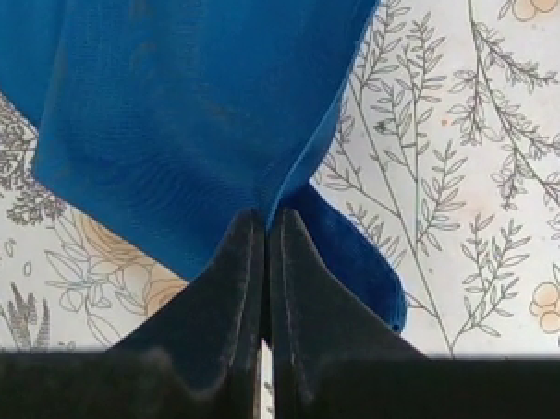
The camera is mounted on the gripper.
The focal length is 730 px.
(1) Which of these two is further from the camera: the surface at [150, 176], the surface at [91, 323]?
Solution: surface at [91, 323]
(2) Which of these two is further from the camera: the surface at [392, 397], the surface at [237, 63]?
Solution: surface at [237, 63]
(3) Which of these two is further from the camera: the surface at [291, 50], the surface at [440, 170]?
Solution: surface at [440, 170]
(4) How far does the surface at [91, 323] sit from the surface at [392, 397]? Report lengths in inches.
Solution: 10.4
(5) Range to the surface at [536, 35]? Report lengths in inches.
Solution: 9.5
